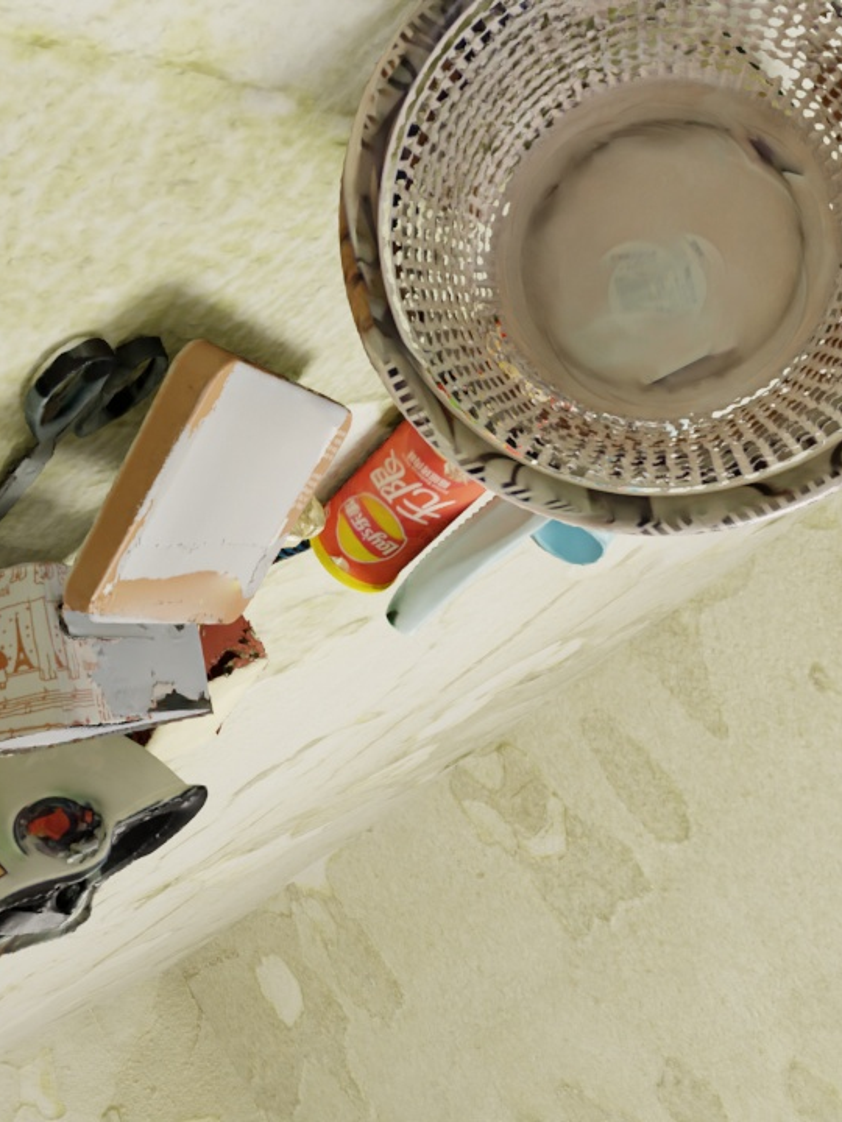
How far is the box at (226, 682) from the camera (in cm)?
102.7
